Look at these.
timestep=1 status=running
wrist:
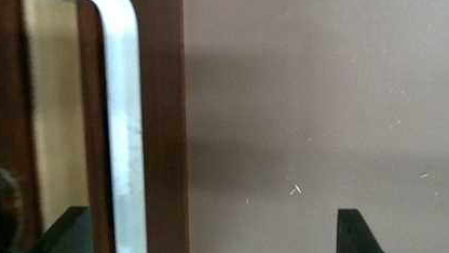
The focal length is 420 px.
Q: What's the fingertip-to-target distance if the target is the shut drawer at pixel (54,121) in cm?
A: 7.5
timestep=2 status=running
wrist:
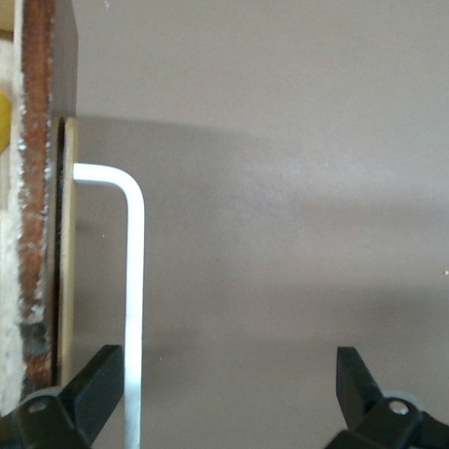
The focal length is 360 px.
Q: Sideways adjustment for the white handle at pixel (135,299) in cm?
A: 3.7 to the left
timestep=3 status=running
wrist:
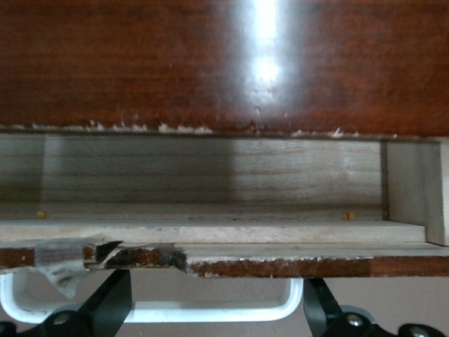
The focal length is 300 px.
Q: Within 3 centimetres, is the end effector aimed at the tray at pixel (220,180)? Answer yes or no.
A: No
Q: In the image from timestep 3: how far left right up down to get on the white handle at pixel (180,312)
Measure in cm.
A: 2.8 to the left and 3.4 down
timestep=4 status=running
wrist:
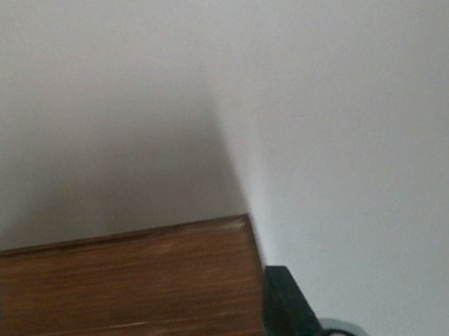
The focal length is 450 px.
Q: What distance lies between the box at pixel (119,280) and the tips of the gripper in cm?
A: 29.4
